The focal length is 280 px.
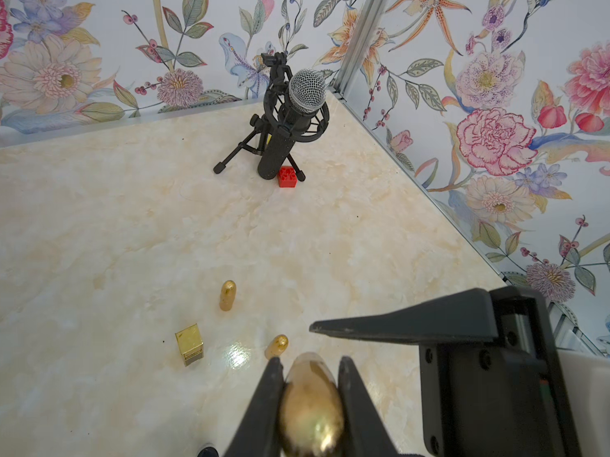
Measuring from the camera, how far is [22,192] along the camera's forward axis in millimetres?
402

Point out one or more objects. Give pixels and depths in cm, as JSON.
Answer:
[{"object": "square gold lipstick", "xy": [189, 344], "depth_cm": 30.1}, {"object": "gold bullet-shaped lipstick", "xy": [312, 409], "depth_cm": 7.3}]

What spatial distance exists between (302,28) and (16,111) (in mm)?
549

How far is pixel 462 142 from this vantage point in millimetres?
630

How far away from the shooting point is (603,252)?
50.6 cm

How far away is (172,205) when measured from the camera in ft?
1.51

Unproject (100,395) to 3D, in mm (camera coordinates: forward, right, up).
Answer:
(319, -226, -173)

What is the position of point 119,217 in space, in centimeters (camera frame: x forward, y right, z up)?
(42.4, -27.9, 1.6)

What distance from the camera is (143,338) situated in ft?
1.17

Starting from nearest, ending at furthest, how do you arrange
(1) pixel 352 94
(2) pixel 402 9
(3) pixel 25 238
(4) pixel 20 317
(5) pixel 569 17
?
(4) pixel 20 317
(3) pixel 25 238
(5) pixel 569 17
(2) pixel 402 9
(1) pixel 352 94

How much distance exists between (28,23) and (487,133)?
80.4 cm

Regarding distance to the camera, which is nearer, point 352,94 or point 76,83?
point 76,83

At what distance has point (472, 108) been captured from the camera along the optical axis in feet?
1.94

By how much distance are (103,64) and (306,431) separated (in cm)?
59.0

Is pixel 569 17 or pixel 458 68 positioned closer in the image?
pixel 569 17

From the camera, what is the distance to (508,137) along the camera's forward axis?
55.9 centimetres

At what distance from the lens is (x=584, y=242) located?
20.57 inches

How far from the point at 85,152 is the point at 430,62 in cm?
72.0
